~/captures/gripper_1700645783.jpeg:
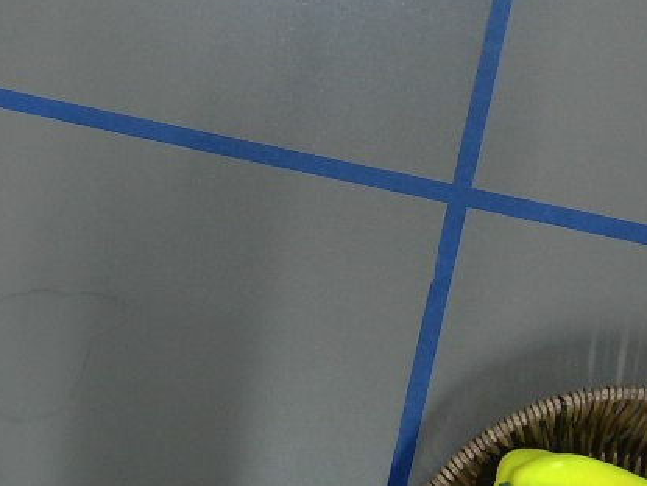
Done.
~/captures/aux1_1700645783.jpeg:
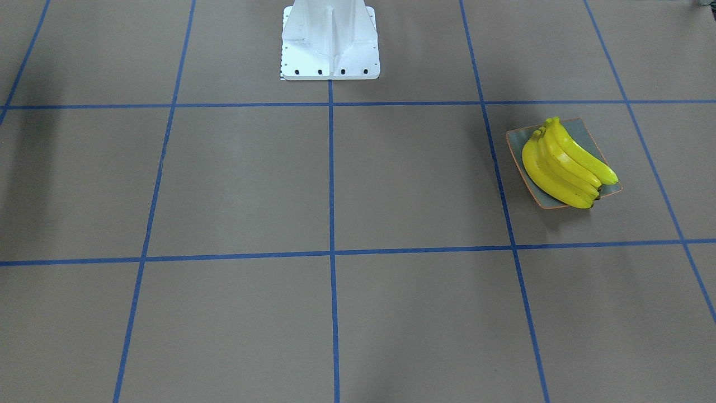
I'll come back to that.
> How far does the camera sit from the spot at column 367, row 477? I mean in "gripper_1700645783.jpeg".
0.367 metres
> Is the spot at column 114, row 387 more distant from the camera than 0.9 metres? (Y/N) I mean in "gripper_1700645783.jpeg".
N
